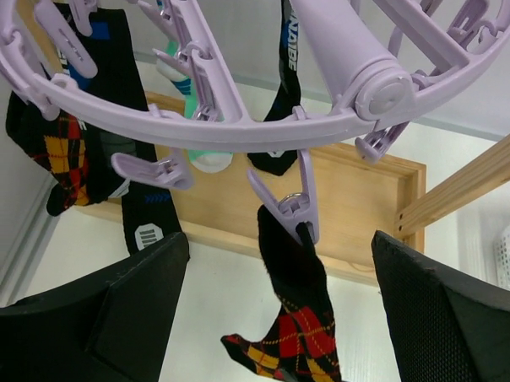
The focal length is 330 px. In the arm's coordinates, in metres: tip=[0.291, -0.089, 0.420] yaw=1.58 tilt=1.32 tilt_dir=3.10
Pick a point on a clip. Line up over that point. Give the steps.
Clip: at (291, 209)
Going straight down, the gripper lands at: (236, 321)
Offset right in the image ~ 0.014 m
Offset up in the image ~ 0.031 m
Image right, in the arm's axes = (cos(yaw), sin(yaw)) = (cos(1.58), sin(1.58)) = (-0.009, 1.000)
Image up, in the arm's axes = (-sin(yaw), cos(yaw)) = (-1.000, -0.009)
Move = offset right * image right + offset up * image up = 0.014 * (-0.009, 1.000) + 0.031 * (-1.000, -0.009) = (-0.031, 0.014) m
Target = tip + move = (0.291, -0.089) + (-0.031, 0.014) = (0.260, -0.075) m
Distance to move = sqrt((-0.031)**2 + 0.014**2) = 0.034 m
Lined up before moving (within 0.02 m)? 0.034 >= 0.02, so no
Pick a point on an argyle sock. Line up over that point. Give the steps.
Argyle sock: at (297, 282)
Going straight down, the gripper lands at: (236, 321)
Offset right in the image ~ 0.027 m
Offset up in the image ~ -0.002 m
Image right, in the arm's axes = (cos(yaw), sin(yaw)) = (cos(1.58), sin(1.58)) = (-0.009, 1.000)
Image up, in the arm's axes = (-sin(yaw), cos(yaw)) = (-1.000, -0.009)
Move = offset right * image right + offset up * image up = 0.027 * (-0.009, 1.000) + (-0.002) * (-1.000, -0.009) = (0.002, 0.027) m
Target = tip + move = (0.291, -0.089) + (0.002, 0.027) = (0.293, -0.062) m
Distance to move = sqrt(0.002**2 + 0.027**2) = 0.027 m
Lined up before moving (within 0.02 m)? 0.027 >= 0.02, so no
